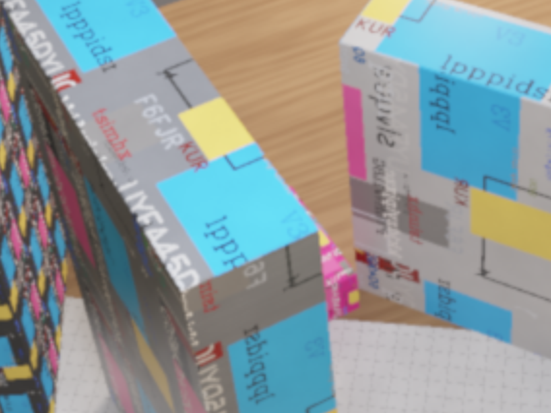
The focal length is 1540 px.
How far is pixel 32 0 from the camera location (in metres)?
0.670

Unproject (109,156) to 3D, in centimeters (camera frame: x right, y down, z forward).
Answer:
(-6.5, -2.0, 60.2)

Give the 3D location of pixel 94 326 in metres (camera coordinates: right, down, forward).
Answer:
(-0.099, 0.065, 0.840)

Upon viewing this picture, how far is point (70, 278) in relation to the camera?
0.968 metres

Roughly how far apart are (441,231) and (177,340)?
29.0 centimetres

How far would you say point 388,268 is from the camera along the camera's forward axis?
91.1 cm

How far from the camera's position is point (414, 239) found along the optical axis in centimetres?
87.9

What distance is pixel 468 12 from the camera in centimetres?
79.9

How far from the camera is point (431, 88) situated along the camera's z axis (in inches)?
30.79

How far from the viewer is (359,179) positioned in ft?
2.838

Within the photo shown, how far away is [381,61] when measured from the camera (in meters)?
0.787
